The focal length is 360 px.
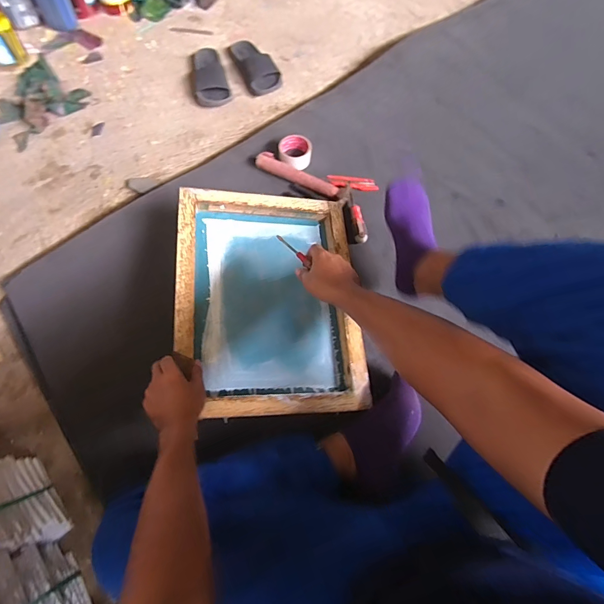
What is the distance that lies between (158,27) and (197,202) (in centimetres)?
90.1

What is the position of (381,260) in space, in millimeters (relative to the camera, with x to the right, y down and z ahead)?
(184, -103, 889)

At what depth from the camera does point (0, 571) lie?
18.60 inches

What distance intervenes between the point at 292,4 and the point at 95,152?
891 mm

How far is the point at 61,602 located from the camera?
1.761 ft

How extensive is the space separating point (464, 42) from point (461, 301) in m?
1.08

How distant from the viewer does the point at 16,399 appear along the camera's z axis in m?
0.71

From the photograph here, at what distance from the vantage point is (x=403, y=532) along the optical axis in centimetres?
48.8

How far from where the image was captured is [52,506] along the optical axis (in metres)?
0.62

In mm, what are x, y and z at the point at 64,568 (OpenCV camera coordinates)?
(-408, 453, 584)

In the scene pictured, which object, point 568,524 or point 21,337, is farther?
point 21,337

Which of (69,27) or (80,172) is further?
(69,27)

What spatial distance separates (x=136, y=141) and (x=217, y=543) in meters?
1.02

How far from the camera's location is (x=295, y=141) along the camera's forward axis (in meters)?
0.96

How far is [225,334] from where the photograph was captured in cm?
70.3

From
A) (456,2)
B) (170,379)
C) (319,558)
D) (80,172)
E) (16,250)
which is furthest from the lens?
(456,2)

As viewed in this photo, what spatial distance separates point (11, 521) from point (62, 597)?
14.4 cm

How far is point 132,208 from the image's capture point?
0.85 meters

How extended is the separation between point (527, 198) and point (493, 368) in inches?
30.83

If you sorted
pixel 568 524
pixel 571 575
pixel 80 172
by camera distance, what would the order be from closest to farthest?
pixel 568 524, pixel 571 575, pixel 80 172

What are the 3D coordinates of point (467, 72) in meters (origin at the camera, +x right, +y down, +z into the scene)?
(0.483, -0.688, 1.115)

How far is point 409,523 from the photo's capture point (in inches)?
19.25
